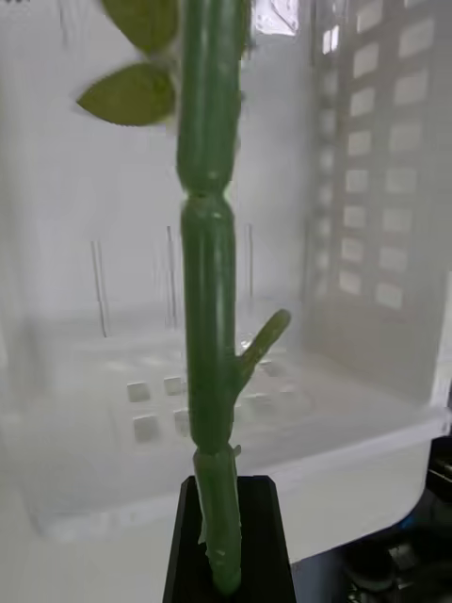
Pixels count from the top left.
the spot at x=427, y=93 camera range:
20.1cm.
depth to the spot at x=144, y=501:
17.8cm.
the spot at x=144, y=501 to the spot at x=162, y=296 straight line:
13.1cm.
distance between the spot at x=328, y=91 and the spot at x=179, y=388:
23.4cm.
the spot at x=162, y=296 distance to camera:
26.2cm.
the spot at x=179, y=388 z-depth:
26.1cm.
the spot at x=328, y=91 distance from lens:
25.8cm.
